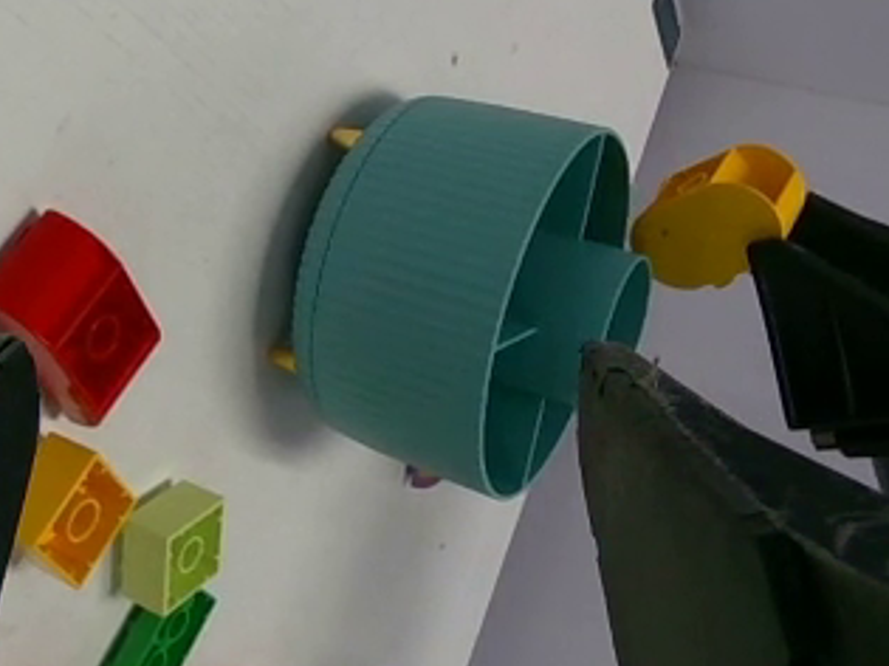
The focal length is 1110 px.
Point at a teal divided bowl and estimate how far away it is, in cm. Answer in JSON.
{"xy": [467, 263], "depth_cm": 37.3}
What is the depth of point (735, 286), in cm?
87.6
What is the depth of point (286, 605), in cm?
50.7
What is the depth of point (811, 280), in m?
0.40
